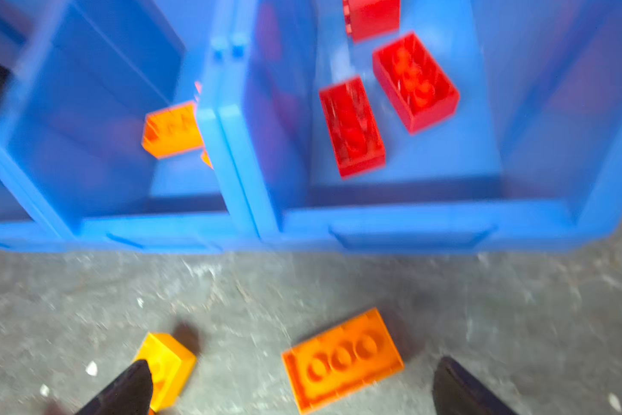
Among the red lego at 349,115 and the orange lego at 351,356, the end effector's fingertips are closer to the orange lego.
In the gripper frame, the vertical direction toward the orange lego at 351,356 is down.
